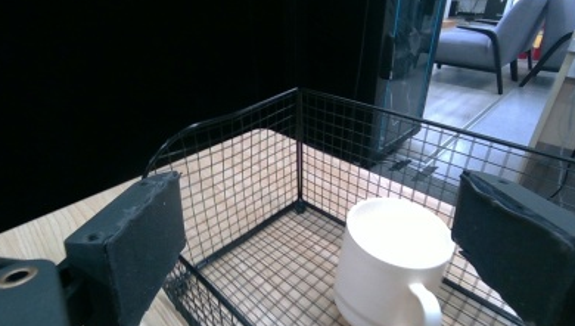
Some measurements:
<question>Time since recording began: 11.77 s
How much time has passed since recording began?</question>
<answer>11.77 s have passed since recording began.</answer>
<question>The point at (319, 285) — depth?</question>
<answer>12.7 inches</answer>
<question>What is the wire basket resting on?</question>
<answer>A light wood-look surface</answer>
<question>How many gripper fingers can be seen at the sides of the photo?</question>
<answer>Two gripper fingers can be seen.</answer>
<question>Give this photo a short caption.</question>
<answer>Gripper reaching toward a white mug in a wire basket</answer>
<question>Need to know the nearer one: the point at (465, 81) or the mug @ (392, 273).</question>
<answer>the mug @ (392, 273)</answer>
